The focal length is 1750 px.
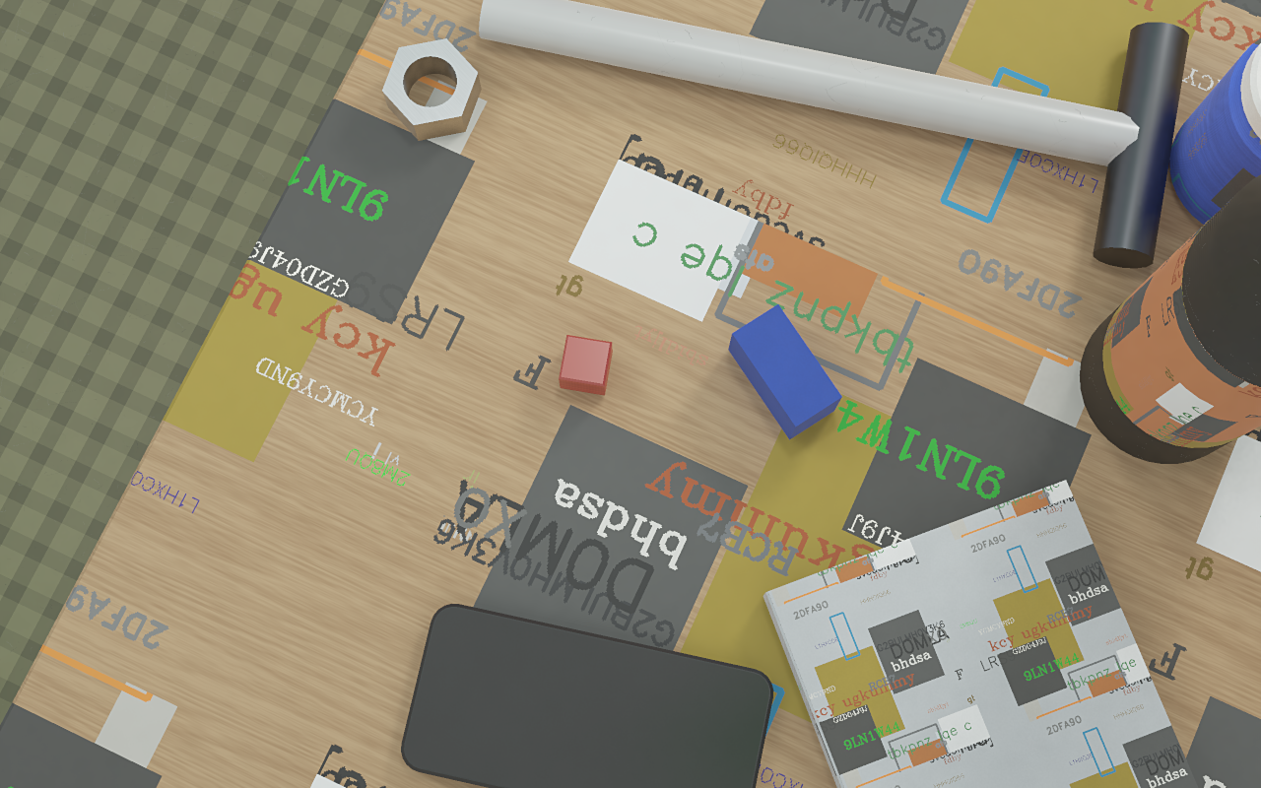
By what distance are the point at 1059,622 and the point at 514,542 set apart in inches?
9.39

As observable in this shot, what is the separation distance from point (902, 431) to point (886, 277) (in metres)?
0.072

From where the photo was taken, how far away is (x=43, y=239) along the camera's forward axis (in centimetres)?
170.9

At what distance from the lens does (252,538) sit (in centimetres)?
77.6

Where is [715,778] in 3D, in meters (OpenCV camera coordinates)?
(0.036, 0.164, 0.746)

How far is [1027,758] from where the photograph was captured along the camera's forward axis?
740 millimetres

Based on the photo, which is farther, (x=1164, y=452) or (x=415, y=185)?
(x=415, y=185)

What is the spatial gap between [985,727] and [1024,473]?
11.6 cm

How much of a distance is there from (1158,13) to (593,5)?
26.7 centimetres

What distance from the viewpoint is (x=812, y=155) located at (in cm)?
81.4

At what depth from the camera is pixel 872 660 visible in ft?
2.455

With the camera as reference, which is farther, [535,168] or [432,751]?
[535,168]

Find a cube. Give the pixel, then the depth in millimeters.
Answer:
(585, 364), 772 millimeters

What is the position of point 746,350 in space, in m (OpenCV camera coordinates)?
(0.050, -0.019, 0.763)

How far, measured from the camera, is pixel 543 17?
0.801 m

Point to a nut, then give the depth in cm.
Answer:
[421, 66], 81.1 cm

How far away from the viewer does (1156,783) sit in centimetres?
73.7

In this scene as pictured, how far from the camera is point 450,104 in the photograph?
2.617ft
